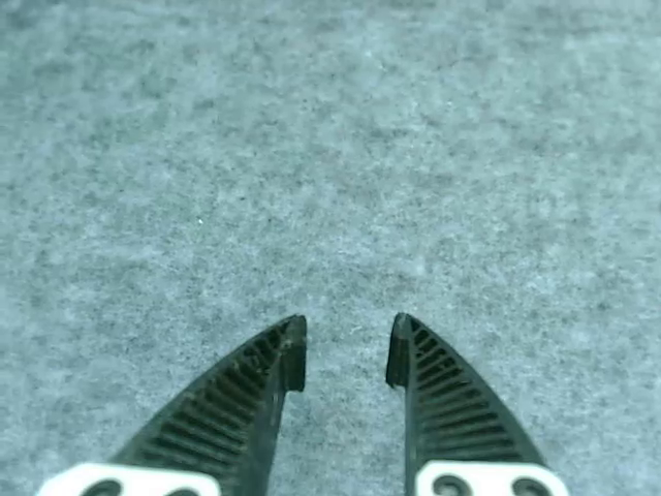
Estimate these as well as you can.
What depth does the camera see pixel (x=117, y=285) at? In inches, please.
5.9
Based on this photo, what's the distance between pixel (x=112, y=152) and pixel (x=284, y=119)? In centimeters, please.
5.9
